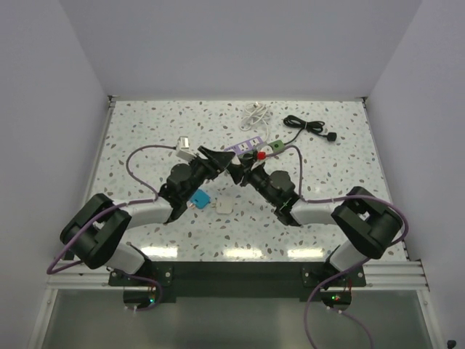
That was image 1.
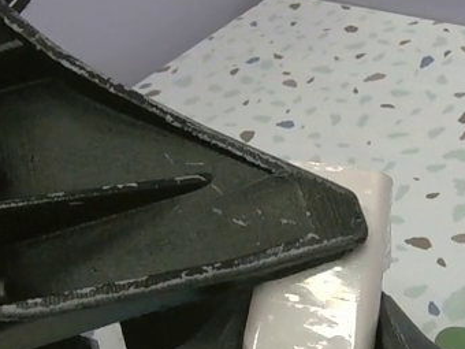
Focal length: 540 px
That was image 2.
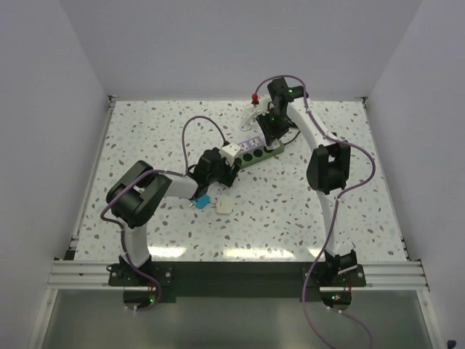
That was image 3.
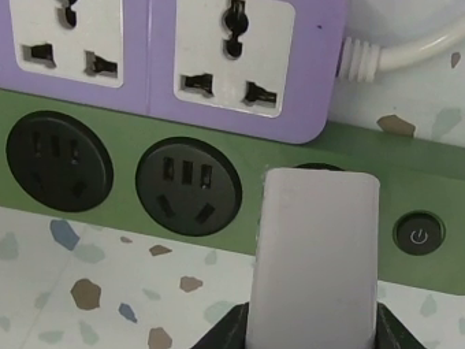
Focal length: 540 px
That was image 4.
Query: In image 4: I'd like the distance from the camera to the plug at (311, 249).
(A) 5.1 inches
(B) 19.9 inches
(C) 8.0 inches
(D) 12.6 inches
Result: (A) 5.1 inches
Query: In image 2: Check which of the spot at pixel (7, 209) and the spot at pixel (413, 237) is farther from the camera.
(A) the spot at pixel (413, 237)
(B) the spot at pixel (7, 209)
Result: (A) the spot at pixel (413, 237)
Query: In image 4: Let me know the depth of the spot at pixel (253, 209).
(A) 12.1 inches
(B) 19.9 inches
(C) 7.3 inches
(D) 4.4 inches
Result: (C) 7.3 inches
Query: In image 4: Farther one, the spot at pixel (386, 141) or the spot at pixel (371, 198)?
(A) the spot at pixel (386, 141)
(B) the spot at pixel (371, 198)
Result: (A) the spot at pixel (386, 141)
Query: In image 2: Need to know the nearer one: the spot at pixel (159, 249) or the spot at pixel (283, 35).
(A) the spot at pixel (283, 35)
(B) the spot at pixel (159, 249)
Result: (B) the spot at pixel (159, 249)
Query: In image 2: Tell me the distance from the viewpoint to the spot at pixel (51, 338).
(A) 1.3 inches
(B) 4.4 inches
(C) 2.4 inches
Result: (B) 4.4 inches
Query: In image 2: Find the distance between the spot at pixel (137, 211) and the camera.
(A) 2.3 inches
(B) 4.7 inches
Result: (B) 4.7 inches
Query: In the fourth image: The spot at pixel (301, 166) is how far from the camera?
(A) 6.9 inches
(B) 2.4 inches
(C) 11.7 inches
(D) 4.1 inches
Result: (A) 6.9 inches
